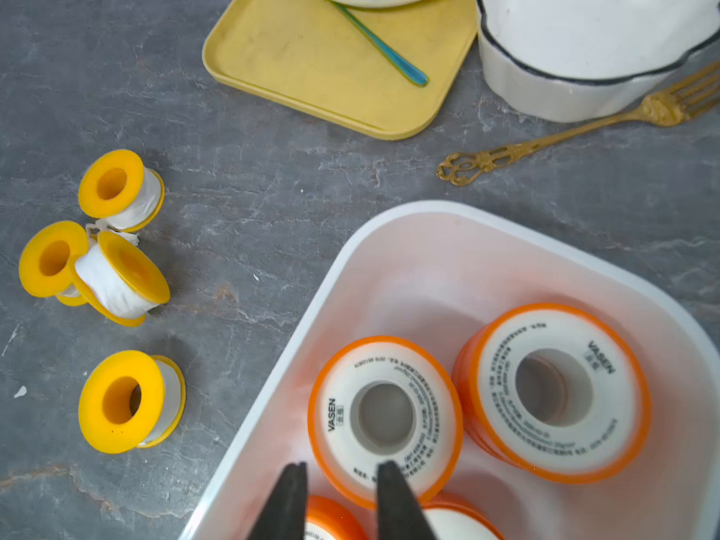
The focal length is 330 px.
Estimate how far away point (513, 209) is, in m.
0.22
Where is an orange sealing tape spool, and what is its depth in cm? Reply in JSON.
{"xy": [547, 431], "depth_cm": 13.7}
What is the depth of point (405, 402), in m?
0.15
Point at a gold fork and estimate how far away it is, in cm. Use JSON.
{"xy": [677, 104], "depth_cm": 21.4}
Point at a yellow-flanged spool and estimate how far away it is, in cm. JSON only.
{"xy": [117, 428], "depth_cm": 20.2}
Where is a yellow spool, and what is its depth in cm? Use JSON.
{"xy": [59, 245], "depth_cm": 25.5}
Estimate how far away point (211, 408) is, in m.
0.22
